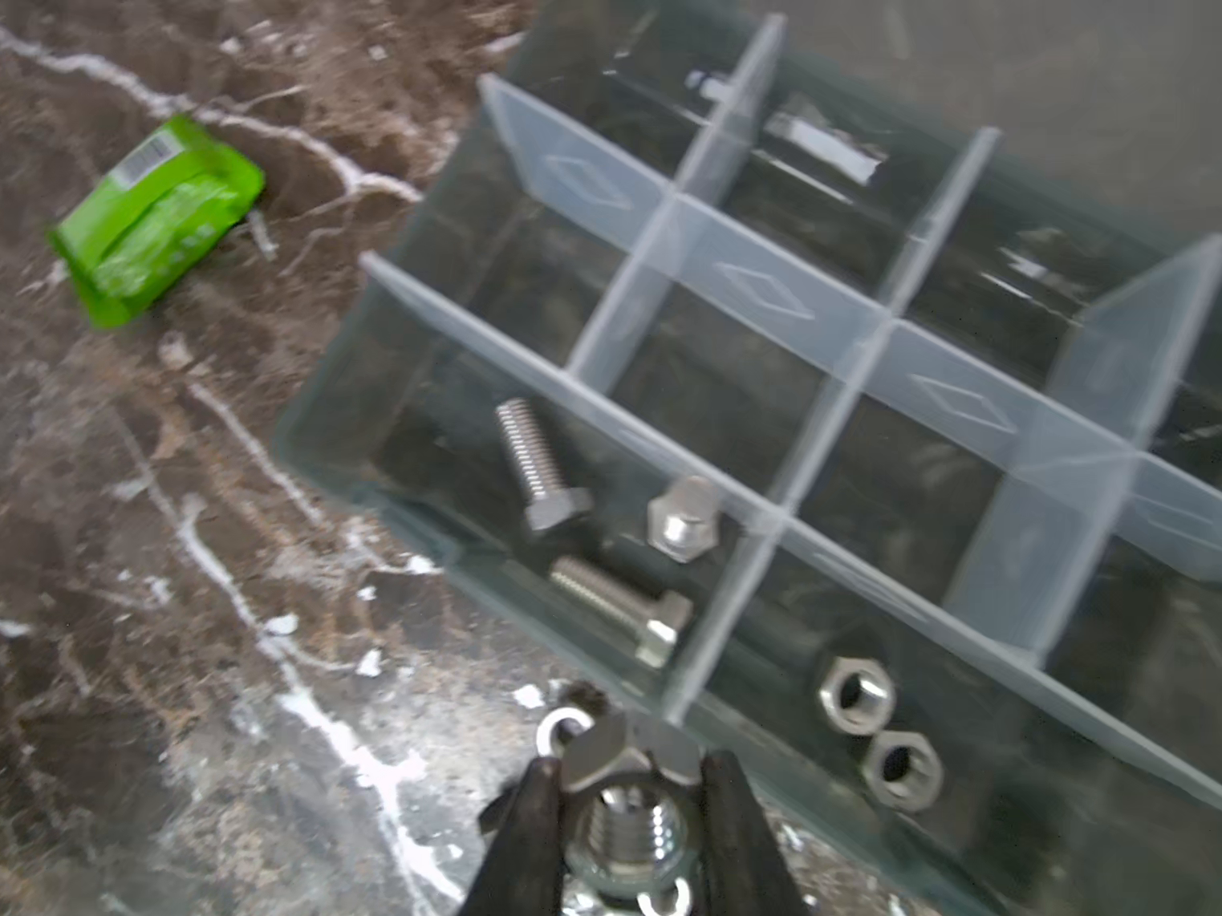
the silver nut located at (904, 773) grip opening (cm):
2.6
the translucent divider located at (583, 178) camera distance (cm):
18.8
